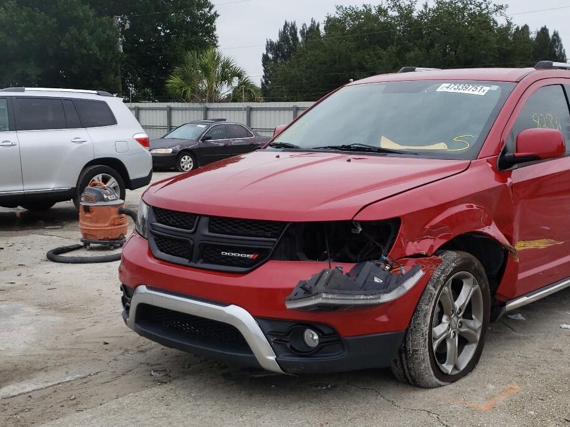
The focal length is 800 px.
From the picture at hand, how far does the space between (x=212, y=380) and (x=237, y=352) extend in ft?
2.01

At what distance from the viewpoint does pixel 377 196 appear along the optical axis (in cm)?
401

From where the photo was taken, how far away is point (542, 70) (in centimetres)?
560

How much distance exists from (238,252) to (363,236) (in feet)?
2.08

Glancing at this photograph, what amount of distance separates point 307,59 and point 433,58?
10620mm

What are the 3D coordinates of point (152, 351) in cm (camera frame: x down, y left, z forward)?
(89, 85, 519)

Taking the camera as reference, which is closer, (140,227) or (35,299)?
(140,227)

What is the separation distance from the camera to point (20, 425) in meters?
4.01

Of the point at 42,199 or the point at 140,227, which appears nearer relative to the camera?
the point at 140,227

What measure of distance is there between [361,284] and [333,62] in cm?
5986

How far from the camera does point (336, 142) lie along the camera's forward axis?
17.2 feet

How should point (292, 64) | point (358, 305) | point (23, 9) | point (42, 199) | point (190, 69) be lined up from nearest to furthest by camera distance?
1. point (358, 305)
2. point (42, 199)
3. point (190, 69)
4. point (23, 9)
5. point (292, 64)

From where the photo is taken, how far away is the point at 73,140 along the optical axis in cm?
1115

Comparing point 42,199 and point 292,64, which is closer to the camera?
point 42,199

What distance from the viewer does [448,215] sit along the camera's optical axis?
426 cm

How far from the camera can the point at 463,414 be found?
3998 mm

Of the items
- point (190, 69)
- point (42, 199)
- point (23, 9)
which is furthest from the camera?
point (23, 9)

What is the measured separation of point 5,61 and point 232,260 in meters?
47.4

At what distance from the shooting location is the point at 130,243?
15.8ft

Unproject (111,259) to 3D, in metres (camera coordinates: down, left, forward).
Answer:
(0.47, 1.73, 8.20)

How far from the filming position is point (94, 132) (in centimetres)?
1146

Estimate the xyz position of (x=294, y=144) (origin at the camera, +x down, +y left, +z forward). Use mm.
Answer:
(-464, -68, 5478)

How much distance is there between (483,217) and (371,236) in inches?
34.2
